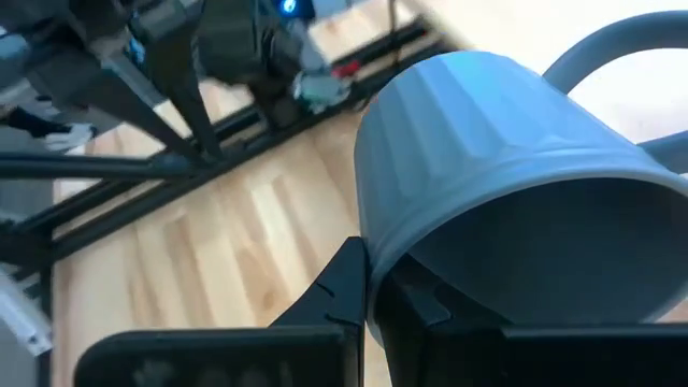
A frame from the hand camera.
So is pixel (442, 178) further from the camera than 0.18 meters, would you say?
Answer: No
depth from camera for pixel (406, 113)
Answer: Around 0.108 meters
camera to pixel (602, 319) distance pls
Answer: Around 0.111 meters
